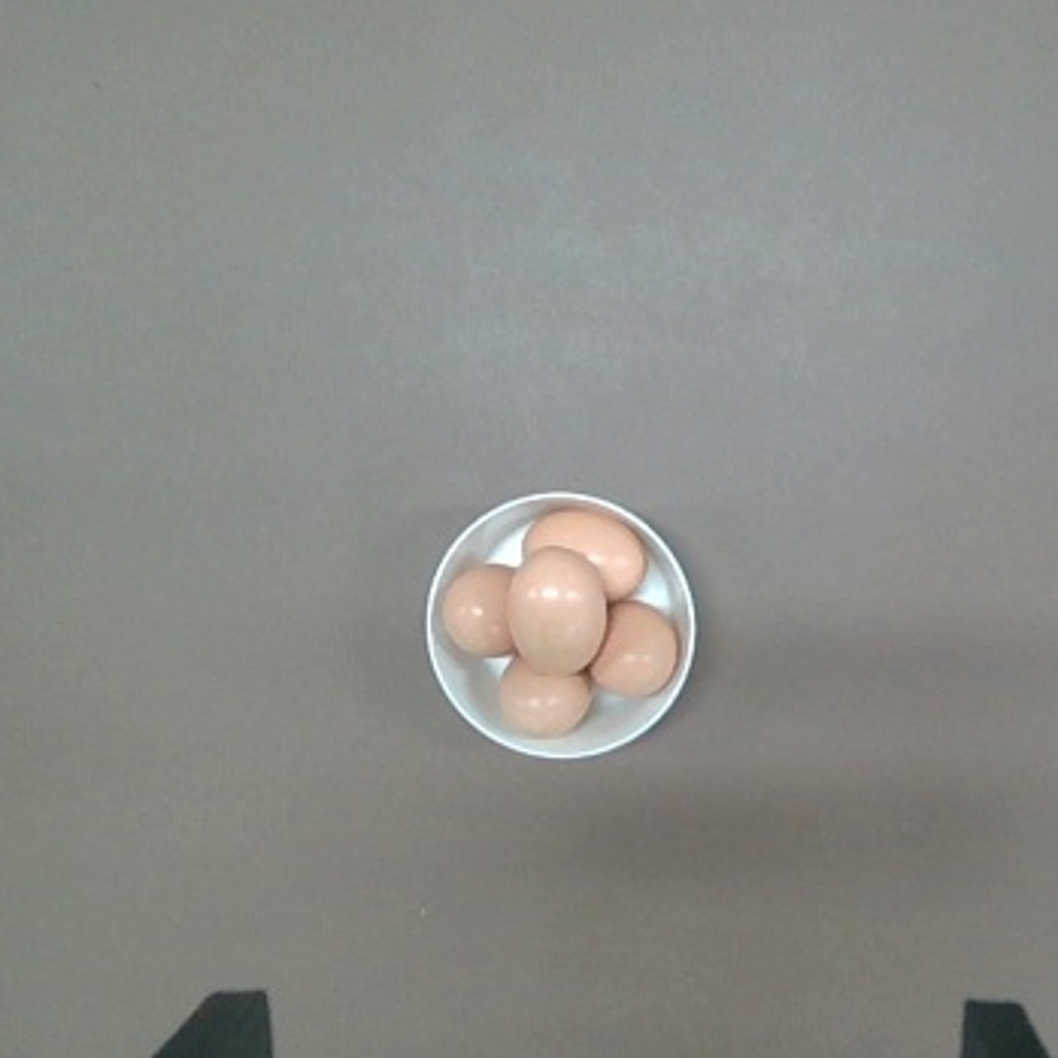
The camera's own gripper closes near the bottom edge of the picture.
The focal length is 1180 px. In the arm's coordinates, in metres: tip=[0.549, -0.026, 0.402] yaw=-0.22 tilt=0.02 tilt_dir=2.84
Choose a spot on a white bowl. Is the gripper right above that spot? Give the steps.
White bowl: pixel (471, 680)
Where the gripper would land: (686, 641)
Offset right in the picture ≈ -0.098 m
Offset up in the picture ≈ -0.017 m
Picture right, in the arm's axes = (cos(yaw), sin(yaw)) = (cos(-0.22), sin(-0.22)) = (0.976, -0.218)
Picture up, in the arm's axes = (-sin(yaw), cos(yaw)) = (0.218, 0.976)
Move = offset right · picture right + offset up · picture up = -0.098 · (0.976, -0.218) + (-0.017) · (0.218, 0.976) = (-0.099, 0.005) m
Target = tip + move = (0.549, -0.026) + (-0.099, 0.005) = (0.450, -0.021) m
Distance to move = √((-0.099)² + 0.005²) = 0.099 m
Lined up (within 0.02 m)? 0.099 ≥ 0.02, so no
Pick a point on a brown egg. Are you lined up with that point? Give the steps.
Brown egg: pixel (632, 665)
Where the gripper would land: (686, 641)
Offset right in the picture ≈ -0.023 m
Offset up in the picture ≈ -0.008 m
Picture right, in the arm's axes = (cos(yaw), sin(yaw)) = (cos(-0.22), sin(-0.22)) = (0.976, -0.218)
Picture up, in the arm's axes = (-sin(yaw), cos(yaw)) = (0.218, 0.976)
Move = offset right · picture right + offset up · picture up = -0.023 · (0.976, -0.218) + (-0.008) · (0.218, 0.976) = (-0.024, -0.003) m
Target = tip + move = (0.549, -0.026) + (-0.024, -0.003) = (0.525, -0.029) m
Distance to move = √((-0.024)² + (-0.003)²) = 0.024 m
Lined up (within 0.02 m)? 0.024 ≥ 0.02, so no
